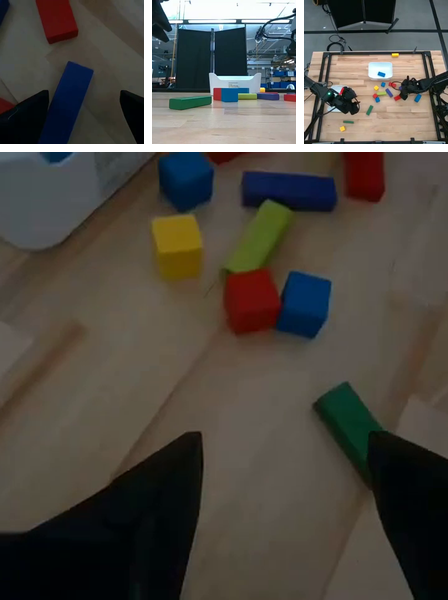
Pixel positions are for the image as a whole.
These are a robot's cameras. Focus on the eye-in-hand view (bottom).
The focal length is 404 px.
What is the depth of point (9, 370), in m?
0.248
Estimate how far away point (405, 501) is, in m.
0.085
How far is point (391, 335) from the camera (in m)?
0.296
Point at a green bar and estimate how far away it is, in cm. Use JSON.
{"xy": [345, 416], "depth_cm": 25.2}
